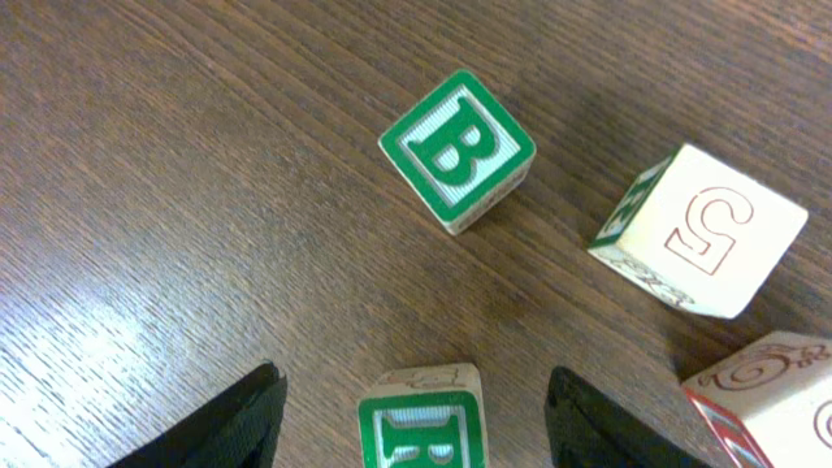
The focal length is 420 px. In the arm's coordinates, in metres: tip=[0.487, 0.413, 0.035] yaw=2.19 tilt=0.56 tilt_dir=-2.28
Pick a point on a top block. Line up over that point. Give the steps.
Top block: pixel (458, 144)
Spot straight below the gripper: (420, 373)
Error right in the image ≈ 0.010 m
Error up in the image ≈ 0.059 m
Image right, in the arm's axes = (cos(yaw), sin(yaw)) = (cos(2.19), sin(2.19)) = (-0.580, 0.814)
Image up, in the arm's axes = (-sin(yaw), cos(yaw)) = (-0.814, -0.580)
Move = error right × image right + error up × image up = 0.010 × (-0.580, 0.814) + 0.059 × (-0.814, -0.580) = (-0.054, -0.026) m
Target = tip + move = (0.487, 0.413) + (-0.054, -0.026) = (0.433, 0.387) m
Distance to move = √((-0.054)² + (-0.026)²) = 0.060 m
Lined up before the move (within 0.02 m)? 0.060 ≥ 0.02, so no
